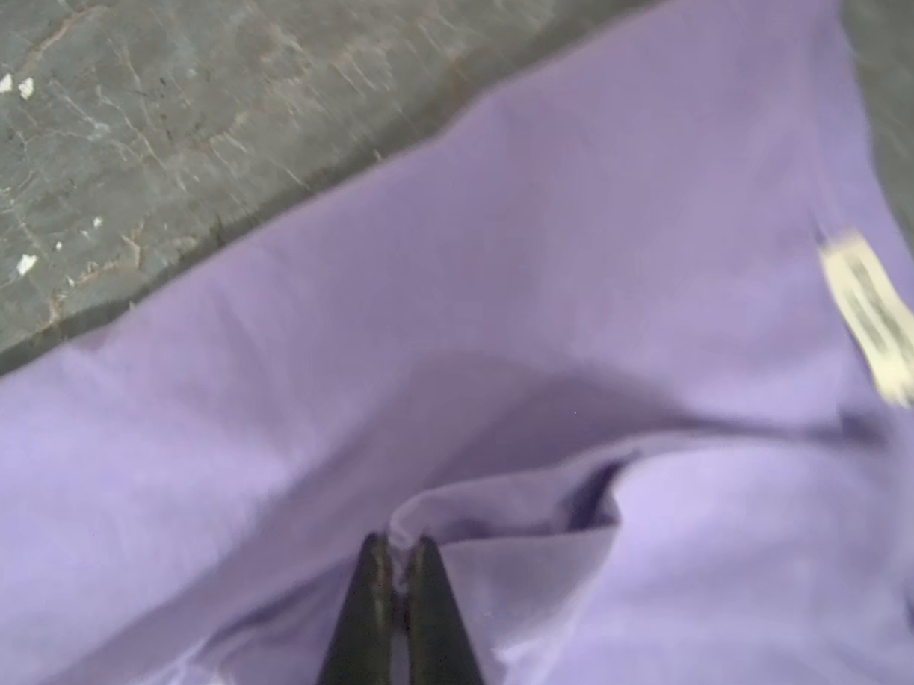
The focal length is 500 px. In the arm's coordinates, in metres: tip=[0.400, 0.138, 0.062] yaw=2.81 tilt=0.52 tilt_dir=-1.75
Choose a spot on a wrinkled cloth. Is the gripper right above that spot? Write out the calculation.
Wrinkled cloth: at (527, 353)
Going straight down, the gripper lands at: (398, 559)
Offset right in the image ≈ 0.032 m
Offset up in the image ≈ 0.031 m
Image right, in the arm's axes = (cos(yaw), sin(yaw)) = (cos(2.81), sin(2.81)) = (-0.946, 0.326)
Image up, in the arm's axes = (-sin(yaw), cos(yaw)) = (-0.326, -0.946)
Move = offset right × image right + offset up × image up = 0.032 × (-0.946, 0.326) + 0.031 × (-0.326, -0.946) = (-0.040, -0.019) m
Target = tip + move = (0.400, 0.138) + (-0.040, -0.019) = (0.360, 0.119) m
Length of the move = √((-0.040)² + (-0.019)²) = 0.044 m
Lined up (within 0.02 m)? 0.044 ≥ 0.02, so no
